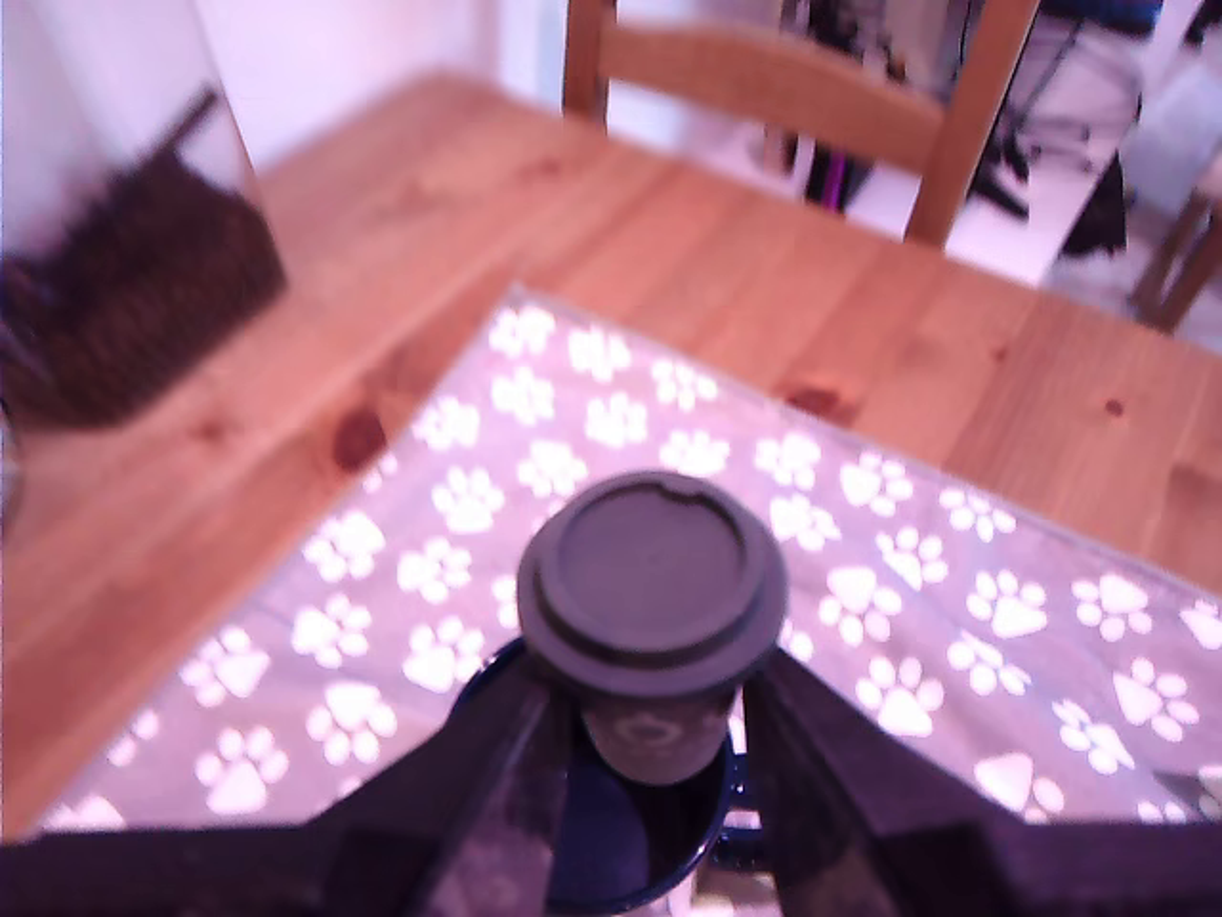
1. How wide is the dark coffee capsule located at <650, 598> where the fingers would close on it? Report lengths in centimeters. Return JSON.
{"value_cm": 3.0}
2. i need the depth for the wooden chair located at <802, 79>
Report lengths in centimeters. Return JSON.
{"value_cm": 63.4}
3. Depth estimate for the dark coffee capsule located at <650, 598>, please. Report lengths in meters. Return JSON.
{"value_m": 0.101}
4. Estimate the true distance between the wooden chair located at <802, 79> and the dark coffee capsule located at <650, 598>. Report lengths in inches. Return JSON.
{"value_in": 24.5}
